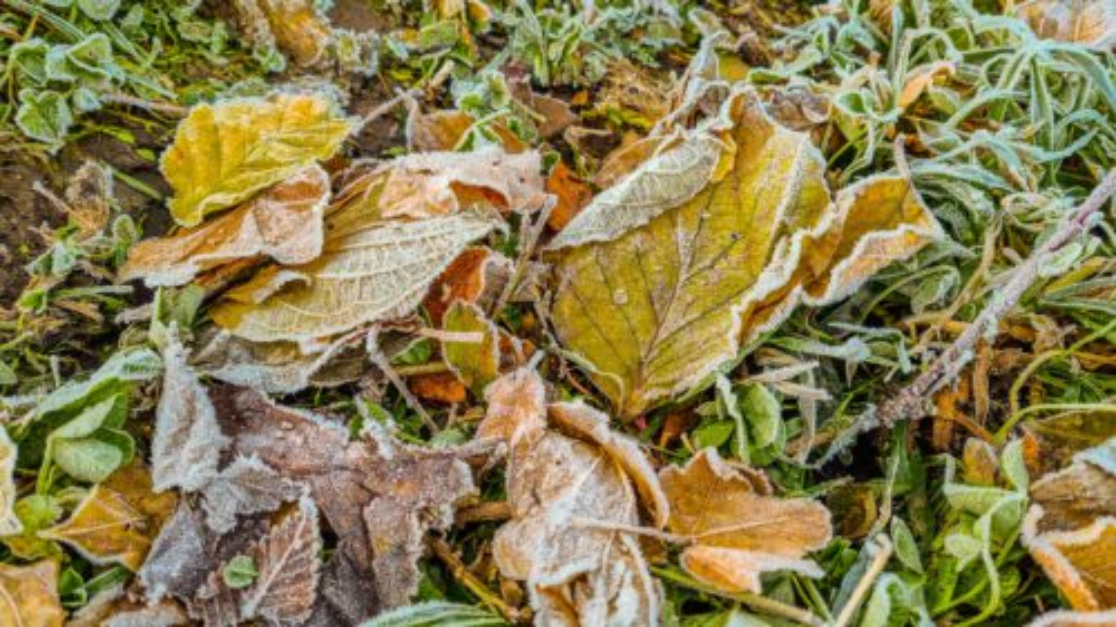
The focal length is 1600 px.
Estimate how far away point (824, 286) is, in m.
0.44
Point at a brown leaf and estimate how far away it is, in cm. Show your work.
Pixel: (353, 492)
Edge pixels: (222, 387), (420, 550)
Apparent size = √((420 − 222)² + (550 − 387)²) = 256 px
Physical size ≈ 6.6 cm
Depth = focal length × physical size ÷ apparent size = 1600 × 6.6 ÷ 256 = 41.2 cm
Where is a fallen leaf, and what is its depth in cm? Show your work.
Pixel: (717, 257)
Edge pixels: (556, 329), (905, 181)
Apparent size = √((905 − 556)² + (329 − 181)²) = 379 px
Physical size ≈ 10.7 cm
Depth = focal length × physical size ÷ apparent size = 1600 × 10.7 ÷ 379 = 45.2 cm
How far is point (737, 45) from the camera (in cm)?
55.5
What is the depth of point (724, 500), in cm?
41.4
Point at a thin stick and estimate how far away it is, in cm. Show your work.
Pixel: (472, 581)
Edge pixels: (431, 541), (518, 621)
Apparent size = √((518 − 431)² + (621 − 541)²) = 118 px
Physical size ≈ 3.1 cm
Depth = focal length × physical size ÷ apparent size = 1600 × 3.1 ÷ 118 = 42.0 cm
